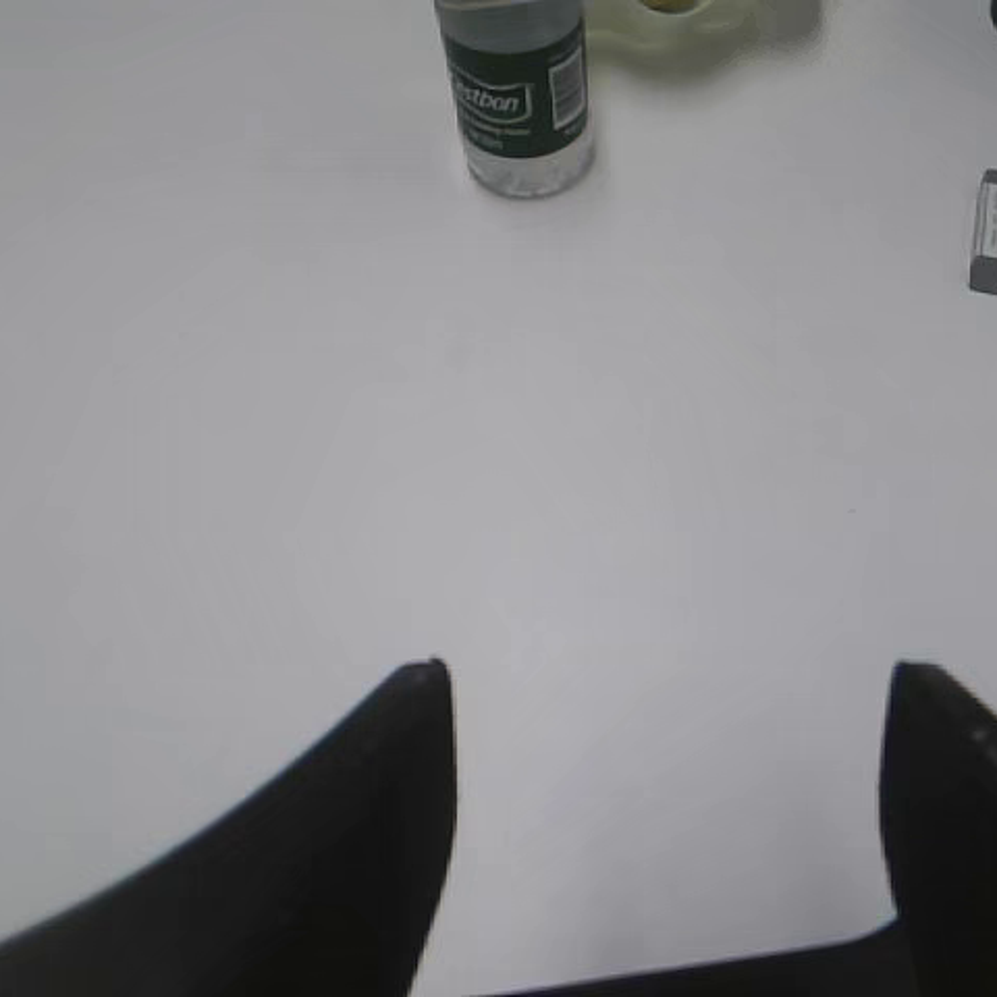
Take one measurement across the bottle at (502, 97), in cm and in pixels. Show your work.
Actual span ~ 5.4 cm
Edges: (455, 100), (585, 92)
Apparent span = sqrt((585 - 455)**2 + (100 - 92)**2) = 130 px
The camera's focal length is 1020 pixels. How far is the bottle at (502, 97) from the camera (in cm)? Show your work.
Distance from the camera = focal length * actual span / apparent span = 1020 * 5.4 / 130 = 42.4 cm
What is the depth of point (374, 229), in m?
0.452
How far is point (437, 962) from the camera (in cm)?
29.9
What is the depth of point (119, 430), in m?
0.395
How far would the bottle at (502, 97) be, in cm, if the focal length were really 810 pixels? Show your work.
Distance from the camera = focal length * actual span / apparent span = 810 * 5.4 / 130 = 33.6 cm
